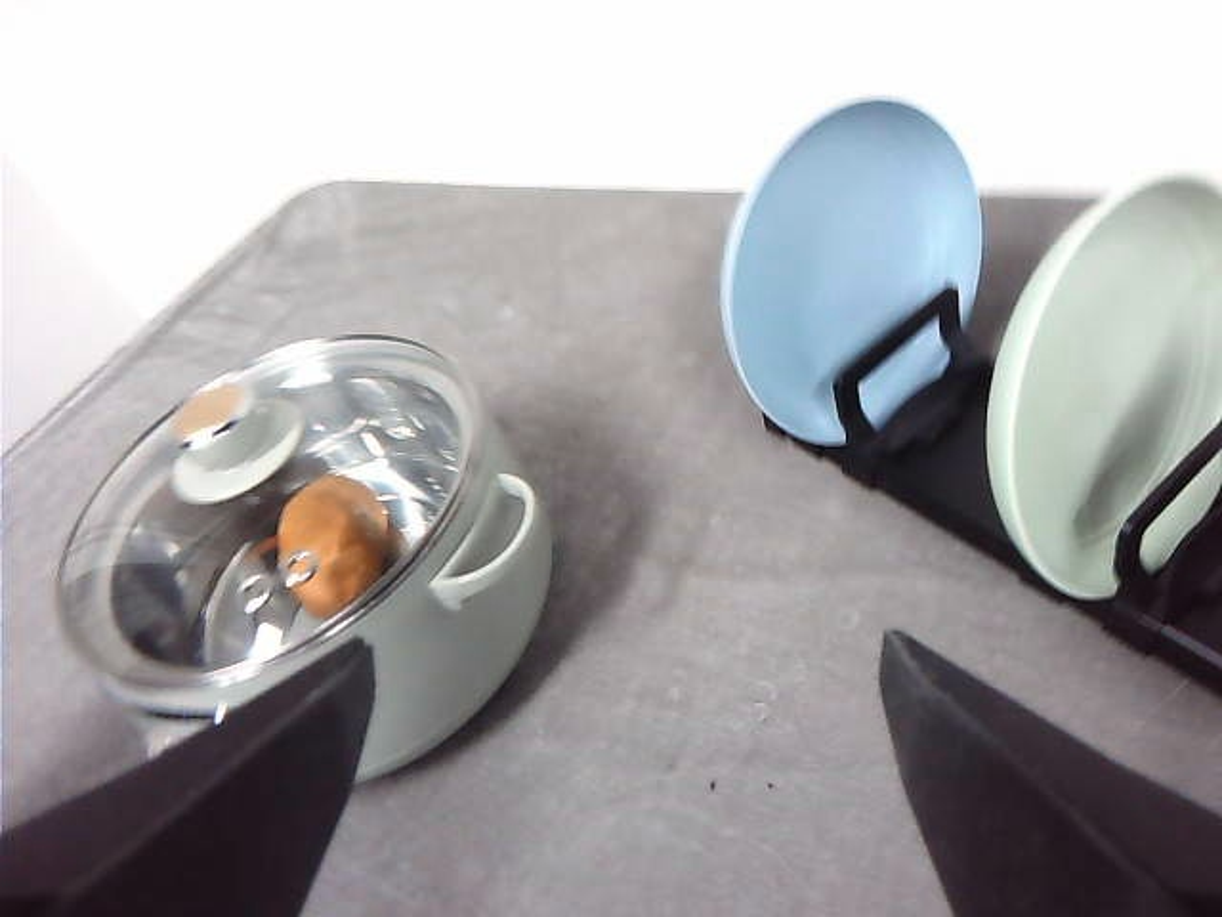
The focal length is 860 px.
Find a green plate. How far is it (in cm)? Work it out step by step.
Position in the image: (1108, 383)
Edge pixels: (1103, 201), (1103, 600)
Apparent size = 600 - 201 = 399 px
True size ≈ 18.9 cm
Depth = focal length * true size / apparent size = 860 * 18.9 / 399 = 40.7 cm
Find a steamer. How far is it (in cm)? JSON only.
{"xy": [314, 572], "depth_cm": 48.2}
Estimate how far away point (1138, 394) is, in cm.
44.1
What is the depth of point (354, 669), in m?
0.114
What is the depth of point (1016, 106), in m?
0.652
